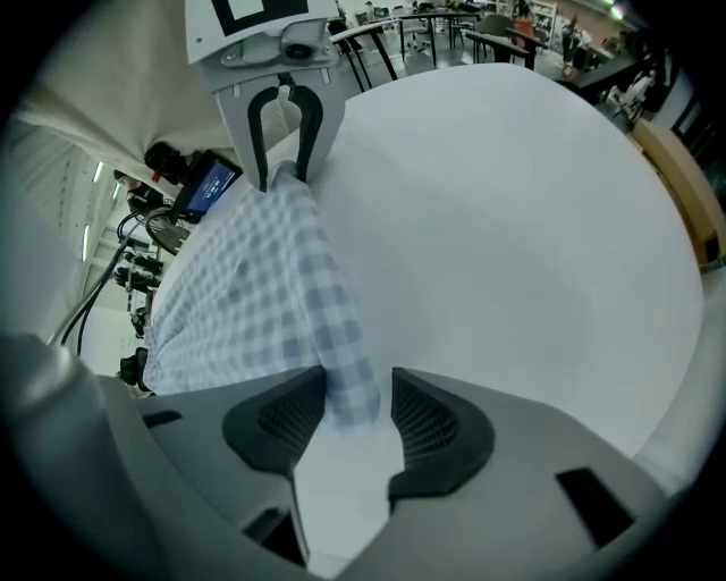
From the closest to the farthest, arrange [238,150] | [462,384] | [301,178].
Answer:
[462,384], [238,150], [301,178]

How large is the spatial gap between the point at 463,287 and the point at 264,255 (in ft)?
0.59

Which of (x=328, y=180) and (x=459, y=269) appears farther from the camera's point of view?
(x=328, y=180)

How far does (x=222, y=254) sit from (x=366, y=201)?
198 mm

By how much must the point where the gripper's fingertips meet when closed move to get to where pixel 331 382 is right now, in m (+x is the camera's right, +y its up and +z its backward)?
(-0.012, -0.014, -0.001)

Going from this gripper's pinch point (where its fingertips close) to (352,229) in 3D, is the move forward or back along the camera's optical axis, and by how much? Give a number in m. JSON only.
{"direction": "forward", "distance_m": 0.037}

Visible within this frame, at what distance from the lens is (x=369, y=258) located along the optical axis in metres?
0.13

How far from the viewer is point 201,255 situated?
0.713 ft

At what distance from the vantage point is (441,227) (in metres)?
0.12

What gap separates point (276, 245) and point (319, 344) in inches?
4.20

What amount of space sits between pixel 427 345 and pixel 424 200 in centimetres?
11.3

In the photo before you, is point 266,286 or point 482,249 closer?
point 482,249

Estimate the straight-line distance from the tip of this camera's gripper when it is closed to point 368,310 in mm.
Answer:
42

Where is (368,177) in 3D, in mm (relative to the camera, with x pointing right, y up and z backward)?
(8, 105, -149)

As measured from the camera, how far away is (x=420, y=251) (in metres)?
0.12

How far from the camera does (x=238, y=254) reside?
0.580 feet

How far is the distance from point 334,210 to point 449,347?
5.91 inches

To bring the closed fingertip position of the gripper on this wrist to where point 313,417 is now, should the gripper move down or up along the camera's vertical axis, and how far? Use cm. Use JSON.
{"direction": "down", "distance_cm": 3.1}

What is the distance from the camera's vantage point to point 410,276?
121 mm

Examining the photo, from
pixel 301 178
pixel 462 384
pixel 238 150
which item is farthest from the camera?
pixel 301 178

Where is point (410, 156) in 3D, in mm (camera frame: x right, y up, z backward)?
(49, 126, -138)

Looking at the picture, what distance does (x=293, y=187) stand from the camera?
0.14 m

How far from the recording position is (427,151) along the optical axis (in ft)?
0.44

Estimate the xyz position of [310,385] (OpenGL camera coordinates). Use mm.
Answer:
(-29, -58, -90)

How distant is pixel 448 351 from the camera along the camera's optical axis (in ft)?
0.34

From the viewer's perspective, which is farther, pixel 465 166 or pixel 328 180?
pixel 328 180

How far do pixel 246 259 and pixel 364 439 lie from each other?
209 millimetres
